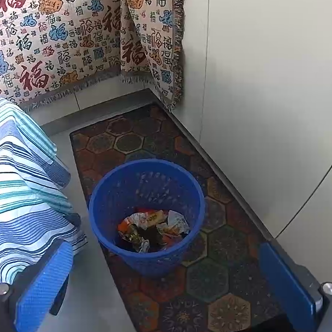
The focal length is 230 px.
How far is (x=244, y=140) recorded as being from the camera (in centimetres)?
55.5

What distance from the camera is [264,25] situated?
34.1 centimetres

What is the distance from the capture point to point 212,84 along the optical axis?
0.588 meters

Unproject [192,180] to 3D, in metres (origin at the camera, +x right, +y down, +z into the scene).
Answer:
(0.062, 0.034, 0.519)

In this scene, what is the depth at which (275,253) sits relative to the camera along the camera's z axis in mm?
88

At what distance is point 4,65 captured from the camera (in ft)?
2.104

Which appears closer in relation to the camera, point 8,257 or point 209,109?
point 8,257

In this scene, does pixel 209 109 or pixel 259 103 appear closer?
pixel 259 103

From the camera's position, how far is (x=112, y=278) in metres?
0.607

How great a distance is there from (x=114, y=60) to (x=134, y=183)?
1.929ft

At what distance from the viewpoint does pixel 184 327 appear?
507 mm

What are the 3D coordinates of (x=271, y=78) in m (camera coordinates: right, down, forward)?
(0.208, -0.173, 0.390)

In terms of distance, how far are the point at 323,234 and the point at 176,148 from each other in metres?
0.668

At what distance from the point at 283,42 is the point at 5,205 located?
543 mm

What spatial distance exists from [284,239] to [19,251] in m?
0.610

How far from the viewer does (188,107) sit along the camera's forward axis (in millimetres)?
778

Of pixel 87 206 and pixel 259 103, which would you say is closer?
pixel 259 103

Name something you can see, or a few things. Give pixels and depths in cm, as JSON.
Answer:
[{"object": "hexagon mat", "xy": [206, 287], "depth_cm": 58.4}]
